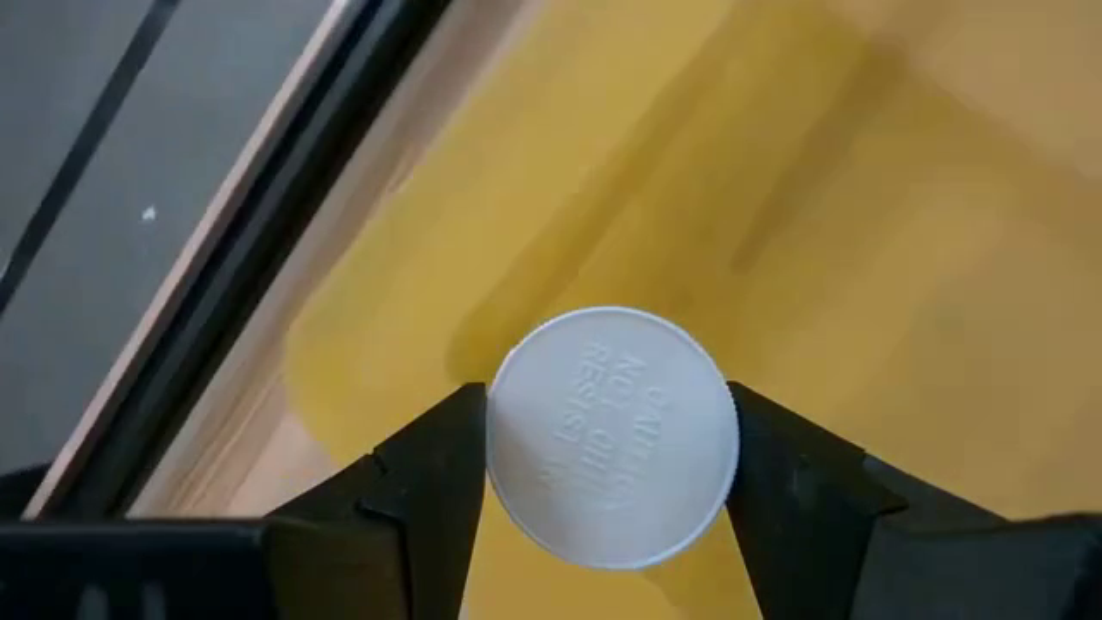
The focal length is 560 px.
Q1. How wide does the white cap near (613, 436) measure? Measure in inches.
A1. I'd estimate 1.7 in.

